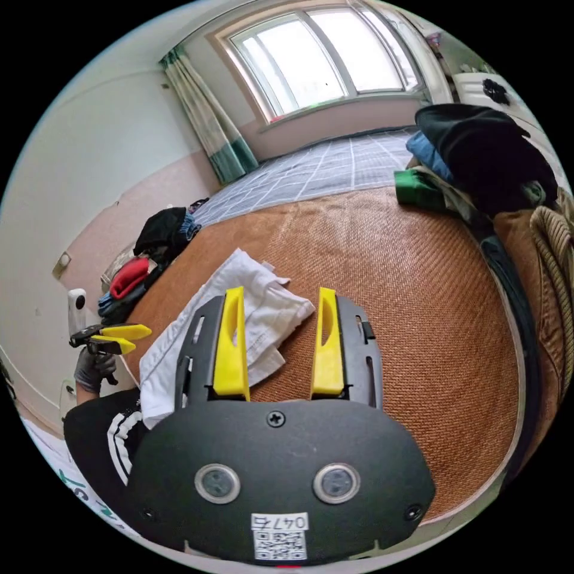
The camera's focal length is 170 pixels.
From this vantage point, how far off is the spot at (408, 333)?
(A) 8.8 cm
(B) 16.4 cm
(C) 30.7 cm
B

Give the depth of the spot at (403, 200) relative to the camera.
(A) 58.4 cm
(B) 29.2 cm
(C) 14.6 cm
B

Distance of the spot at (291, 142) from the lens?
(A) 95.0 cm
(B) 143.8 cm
B

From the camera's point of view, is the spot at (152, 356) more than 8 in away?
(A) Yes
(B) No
A

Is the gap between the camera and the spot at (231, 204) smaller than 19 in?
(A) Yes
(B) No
B

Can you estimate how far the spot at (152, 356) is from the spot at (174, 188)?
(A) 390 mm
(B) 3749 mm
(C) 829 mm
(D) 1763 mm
D

